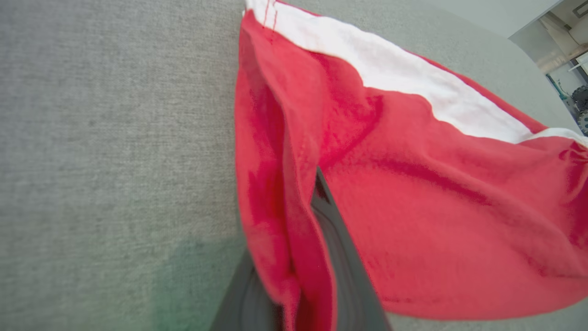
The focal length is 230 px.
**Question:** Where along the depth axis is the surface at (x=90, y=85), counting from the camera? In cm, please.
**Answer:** 9.0

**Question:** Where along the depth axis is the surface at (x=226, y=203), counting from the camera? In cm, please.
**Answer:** 9.3

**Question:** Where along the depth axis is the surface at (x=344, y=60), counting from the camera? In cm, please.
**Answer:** 13.5

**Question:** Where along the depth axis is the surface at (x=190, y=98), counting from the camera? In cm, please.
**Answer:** 10.4

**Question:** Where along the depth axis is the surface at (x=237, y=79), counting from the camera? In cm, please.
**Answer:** 11.5

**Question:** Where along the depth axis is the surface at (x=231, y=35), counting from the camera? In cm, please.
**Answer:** 12.8

